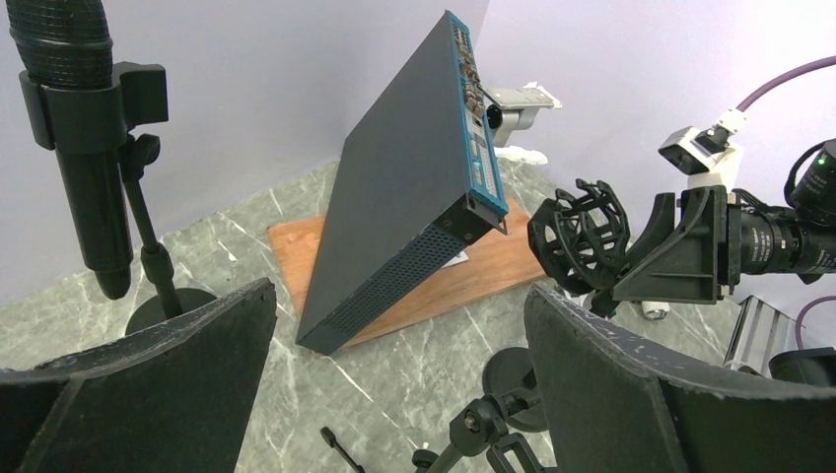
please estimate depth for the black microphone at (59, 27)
Approx. 22.6 cm.

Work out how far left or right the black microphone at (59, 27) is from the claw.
Left by 18.7 cm.

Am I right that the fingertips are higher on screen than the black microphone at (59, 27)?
No.

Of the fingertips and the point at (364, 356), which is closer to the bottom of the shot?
The point at (364, 356).

